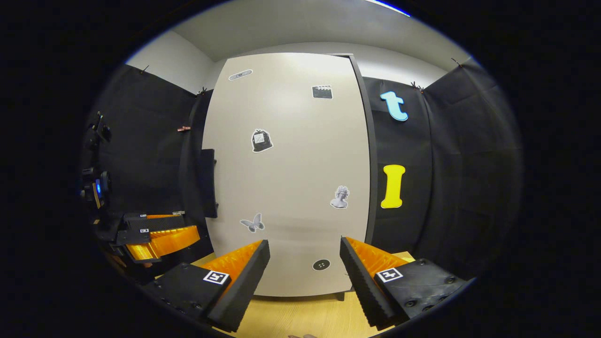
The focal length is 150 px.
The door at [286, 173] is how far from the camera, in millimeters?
345 millimetres or so.
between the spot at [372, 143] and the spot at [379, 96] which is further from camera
The spot at [379, 96] is further.
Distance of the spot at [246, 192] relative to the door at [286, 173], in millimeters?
~118 millimetres
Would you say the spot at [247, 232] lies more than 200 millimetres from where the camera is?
Yes.
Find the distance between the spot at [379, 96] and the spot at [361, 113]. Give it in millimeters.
~900 millimetres
